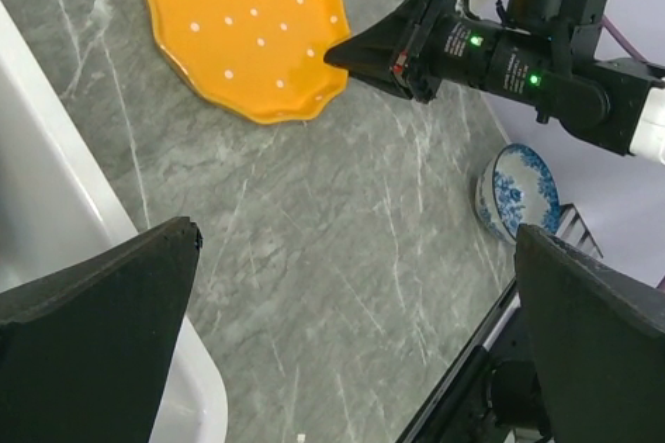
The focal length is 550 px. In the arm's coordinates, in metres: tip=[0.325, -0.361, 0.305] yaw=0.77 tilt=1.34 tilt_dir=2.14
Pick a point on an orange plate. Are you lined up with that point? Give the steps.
Orange plate: pixel (246, 9)
Going straight down, the gripper lands at: (89, 321)
Error right in the image ≈ 0.071 m
Error up in the image ≈ 0.270 m
Image right, in the arm's axes = (cos(yaw), sin(yaw)) = (cos(0.77), sin(0.77)) = (0.718, 0.696)
Image up, in the arm's axes = (-sin(yaw), cos(yaw)) = (-0.696, 0.718)
Move = error right × image right + error up × image up = 0.071 × (0.718, 0.696) + 0.270 × (-0.696, 0.718) = (-0.137, 0.243) m
Goal = tip + move = (0.325, -0.361) + (-0.137, 0.243) = (0.188, -0.118) m
Distance to move = √((-0.137)² + 0.243²) = 0.279 m
Lined up (within 0.02 m)? 0.279 ≥ 0.02, so no
